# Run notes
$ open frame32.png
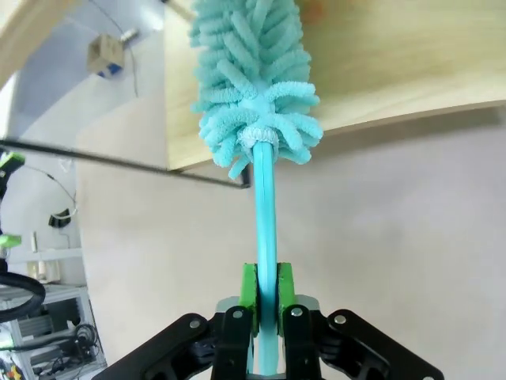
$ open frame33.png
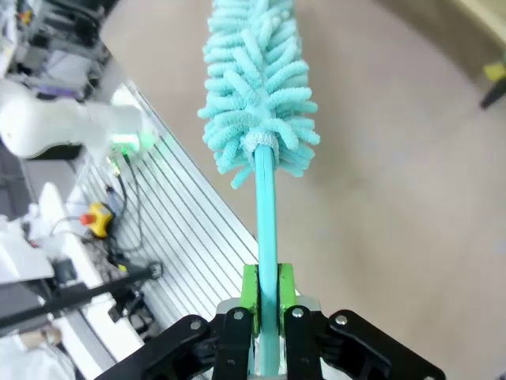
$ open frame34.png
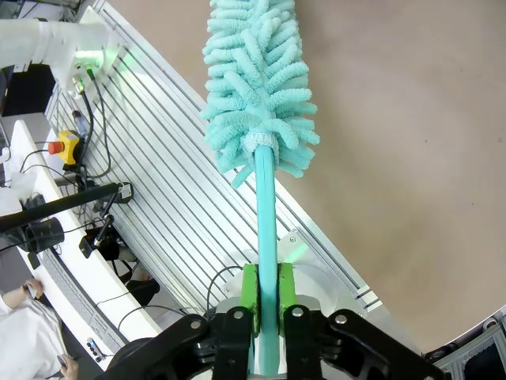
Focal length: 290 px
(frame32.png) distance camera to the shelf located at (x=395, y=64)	7 inches.
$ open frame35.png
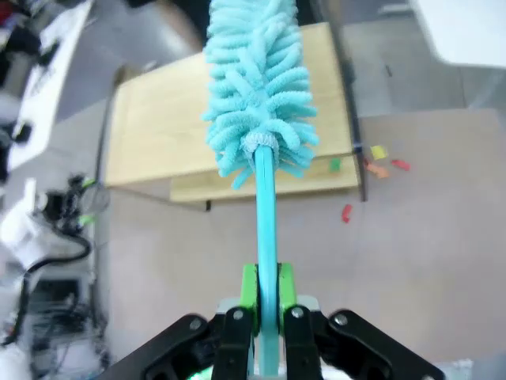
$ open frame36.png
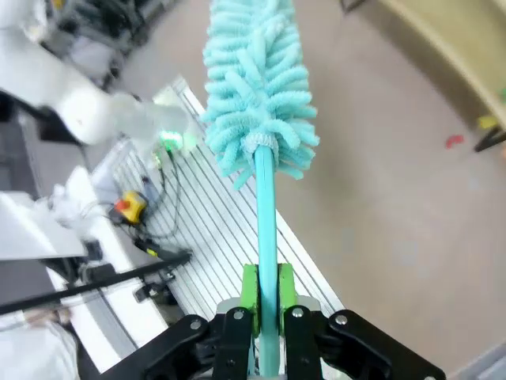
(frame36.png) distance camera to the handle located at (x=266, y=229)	5 inches.
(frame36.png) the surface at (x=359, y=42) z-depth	20 inches.
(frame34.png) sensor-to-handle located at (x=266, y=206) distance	5 inches.
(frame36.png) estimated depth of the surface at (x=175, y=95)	33 inches.
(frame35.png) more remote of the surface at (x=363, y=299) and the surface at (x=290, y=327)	The surface at (x=363, y=299).
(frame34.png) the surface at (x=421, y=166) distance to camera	12 inches.
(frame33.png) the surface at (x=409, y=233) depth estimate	14 inches.
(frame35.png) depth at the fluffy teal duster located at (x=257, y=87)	6 inches.
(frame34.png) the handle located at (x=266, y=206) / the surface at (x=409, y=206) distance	10 inches.
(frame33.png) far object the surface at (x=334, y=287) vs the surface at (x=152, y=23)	The surface at (x=152, y=23).
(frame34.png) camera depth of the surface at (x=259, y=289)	5 inches.
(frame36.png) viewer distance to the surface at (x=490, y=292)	16 inches.
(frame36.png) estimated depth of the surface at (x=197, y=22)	26 inches.
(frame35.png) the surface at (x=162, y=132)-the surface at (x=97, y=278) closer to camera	The surface at (x=162, y=132).
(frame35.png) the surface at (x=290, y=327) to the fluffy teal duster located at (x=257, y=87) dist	5 inches.
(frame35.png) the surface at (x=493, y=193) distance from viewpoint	19 inches.
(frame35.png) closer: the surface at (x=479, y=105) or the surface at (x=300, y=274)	The surface at (x=300, y=274).
